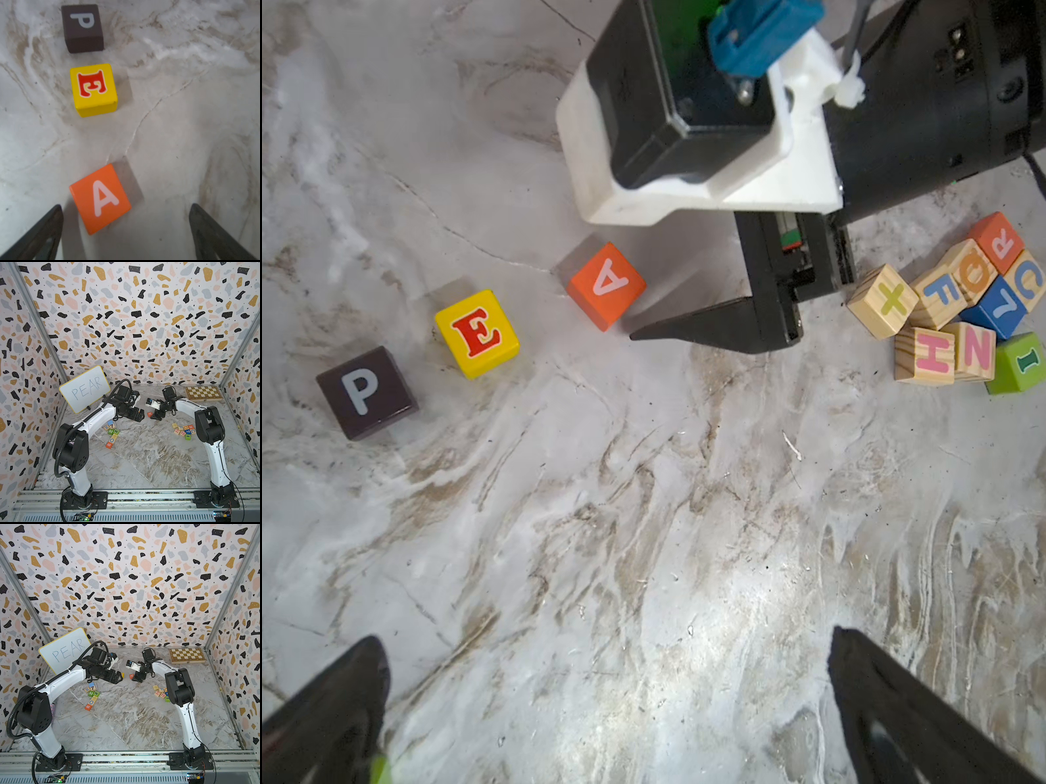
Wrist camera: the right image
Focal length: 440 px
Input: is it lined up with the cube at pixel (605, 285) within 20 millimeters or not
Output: no
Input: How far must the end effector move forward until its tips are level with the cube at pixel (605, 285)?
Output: I'd say 16.0 centimeters.
